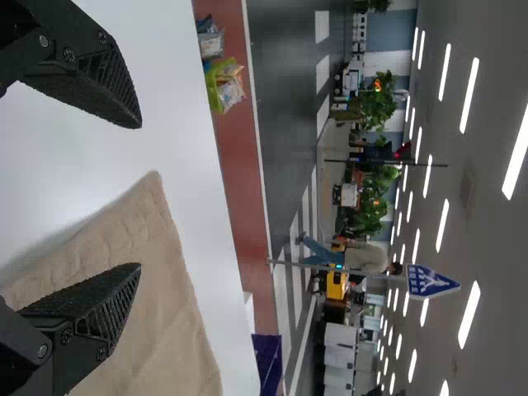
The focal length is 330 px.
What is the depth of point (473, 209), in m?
5.049
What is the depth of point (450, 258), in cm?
606.3
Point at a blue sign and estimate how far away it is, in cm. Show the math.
Position in the image: (431, 281)
Edge pixels: (407, 281), (457, 281)
Size in pixels = 457 − 407 = 50 px
Physical size ≈ 47.8 cm
Distance from the camera = focal length × physical size / size in pixels = 330 × 47.8 / 50 = 315.5 cm
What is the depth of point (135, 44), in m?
0.365
